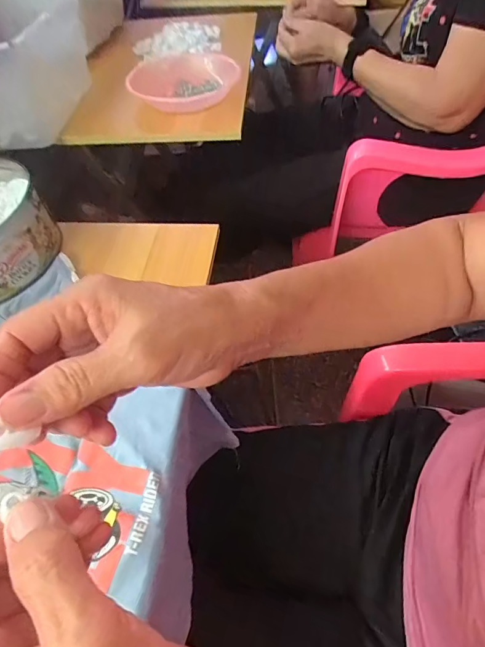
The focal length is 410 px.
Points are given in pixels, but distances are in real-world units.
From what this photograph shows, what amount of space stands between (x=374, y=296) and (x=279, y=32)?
124.0 cm

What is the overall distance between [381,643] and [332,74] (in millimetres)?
1542

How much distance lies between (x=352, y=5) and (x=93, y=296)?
1172 millimetres

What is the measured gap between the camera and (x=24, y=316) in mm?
193

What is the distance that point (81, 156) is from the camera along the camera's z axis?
2.709ft

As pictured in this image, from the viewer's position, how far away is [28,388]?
0.181m

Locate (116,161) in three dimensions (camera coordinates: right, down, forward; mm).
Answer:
(-265, -340, 854)

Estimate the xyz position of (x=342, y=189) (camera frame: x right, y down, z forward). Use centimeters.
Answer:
(17.6, -23.6, 71.4)

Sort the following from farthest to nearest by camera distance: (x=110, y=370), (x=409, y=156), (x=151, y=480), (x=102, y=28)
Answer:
1. (x=102, y=28)
2. (x=409, y=156)
3. (x=151, y=480)
4. (x=110, y=370)

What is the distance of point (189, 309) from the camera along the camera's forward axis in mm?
201

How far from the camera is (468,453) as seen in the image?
33.0cm

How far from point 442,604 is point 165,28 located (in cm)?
113.8

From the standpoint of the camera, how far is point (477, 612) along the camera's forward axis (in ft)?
0.875

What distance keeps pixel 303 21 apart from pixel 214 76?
0.555 metres

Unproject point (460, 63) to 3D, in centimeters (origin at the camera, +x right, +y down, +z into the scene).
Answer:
(31.2, -37.1, 58.0)

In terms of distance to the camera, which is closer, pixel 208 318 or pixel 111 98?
pixel 208 318

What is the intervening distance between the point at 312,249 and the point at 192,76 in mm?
398

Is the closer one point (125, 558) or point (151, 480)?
point (125, 558)

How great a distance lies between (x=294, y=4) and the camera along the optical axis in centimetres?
105.7

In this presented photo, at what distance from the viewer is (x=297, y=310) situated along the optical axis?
24.0 centimetres

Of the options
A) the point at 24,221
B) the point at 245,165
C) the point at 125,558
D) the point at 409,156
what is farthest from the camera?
the point at 245,165

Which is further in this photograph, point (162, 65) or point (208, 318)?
point (162, 65)

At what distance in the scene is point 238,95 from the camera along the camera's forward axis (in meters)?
0.704
